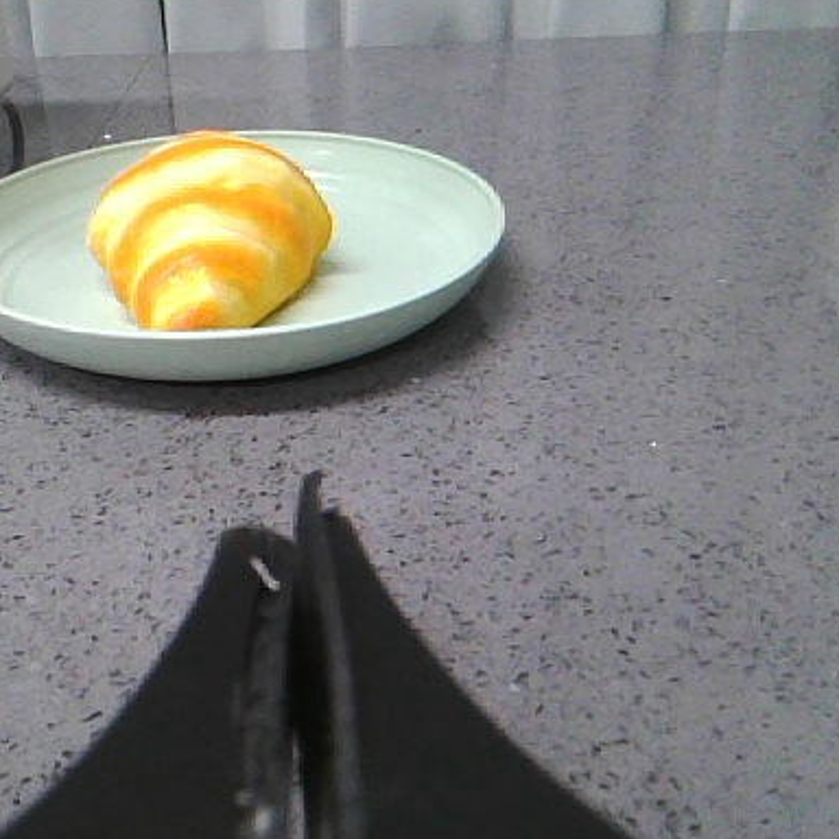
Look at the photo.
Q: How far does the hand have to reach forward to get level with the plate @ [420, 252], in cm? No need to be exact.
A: Roughly 28 centimeters ahead of the tips.
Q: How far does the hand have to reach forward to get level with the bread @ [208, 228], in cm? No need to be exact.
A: Roughly 23 centimeters ahead of the tips.
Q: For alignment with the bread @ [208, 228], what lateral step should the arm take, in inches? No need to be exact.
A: Roughly 1 inch left for the bread @ [208, 228].
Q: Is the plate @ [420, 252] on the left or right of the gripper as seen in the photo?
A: Right for the plate @ [420, 252].
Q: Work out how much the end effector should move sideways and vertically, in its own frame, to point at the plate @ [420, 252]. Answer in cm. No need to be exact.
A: You'd move 5 centimeters to the right and 5 centimeters down.
